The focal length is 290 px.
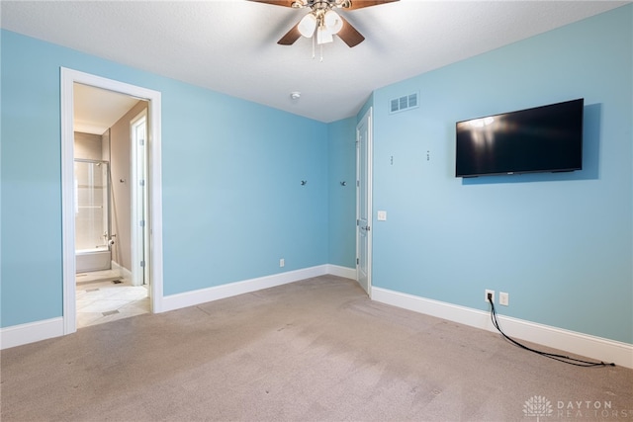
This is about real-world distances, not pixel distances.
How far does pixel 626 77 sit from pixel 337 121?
3.46m

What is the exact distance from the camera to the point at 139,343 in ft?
8.32

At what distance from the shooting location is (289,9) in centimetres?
217

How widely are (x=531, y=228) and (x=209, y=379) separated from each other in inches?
112

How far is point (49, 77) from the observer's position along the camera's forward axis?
8.45 feet

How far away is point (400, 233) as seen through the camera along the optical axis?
3455 millimetres

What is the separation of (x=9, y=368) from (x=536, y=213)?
169 inches

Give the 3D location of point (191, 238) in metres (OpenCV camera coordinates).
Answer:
(-1.50, 0.33, 3.50)

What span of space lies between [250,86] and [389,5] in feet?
6.42

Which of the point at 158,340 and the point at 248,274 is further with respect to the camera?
the point at 248,274

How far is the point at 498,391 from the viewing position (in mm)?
1872

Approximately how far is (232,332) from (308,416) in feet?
4.36

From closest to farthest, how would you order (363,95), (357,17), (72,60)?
(357,17) → (72,60) → (363,95)

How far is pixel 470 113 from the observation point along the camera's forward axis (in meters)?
2.88

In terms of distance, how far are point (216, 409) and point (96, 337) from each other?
1.69 meters

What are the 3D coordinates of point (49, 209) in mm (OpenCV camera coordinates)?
(-2355, -17, 2586)

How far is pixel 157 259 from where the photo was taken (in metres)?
3.22

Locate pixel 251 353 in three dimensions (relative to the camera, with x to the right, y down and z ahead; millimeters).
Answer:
(-523, 1150, 2363)

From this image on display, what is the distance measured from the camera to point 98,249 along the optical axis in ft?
17.8

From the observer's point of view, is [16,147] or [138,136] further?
[138,136]

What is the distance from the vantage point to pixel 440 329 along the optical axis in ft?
9.23

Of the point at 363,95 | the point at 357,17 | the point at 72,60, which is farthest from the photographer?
the point at 363,95

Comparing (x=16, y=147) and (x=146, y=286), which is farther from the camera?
(x=146, y=286)
